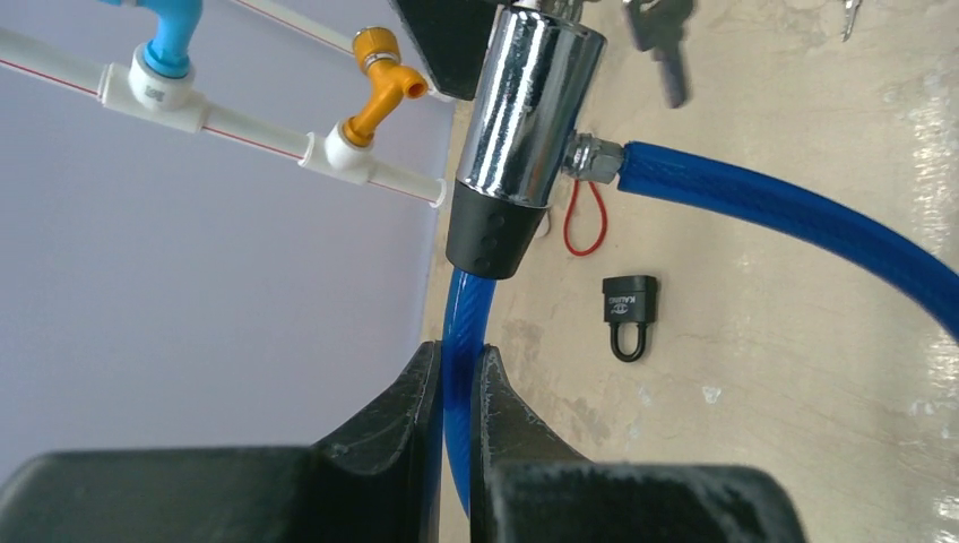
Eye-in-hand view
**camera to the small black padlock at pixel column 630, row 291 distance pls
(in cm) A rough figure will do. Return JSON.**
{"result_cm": 50}

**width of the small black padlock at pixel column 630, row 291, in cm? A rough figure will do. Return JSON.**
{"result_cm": 5}

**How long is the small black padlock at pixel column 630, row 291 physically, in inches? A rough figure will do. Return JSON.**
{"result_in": 3}

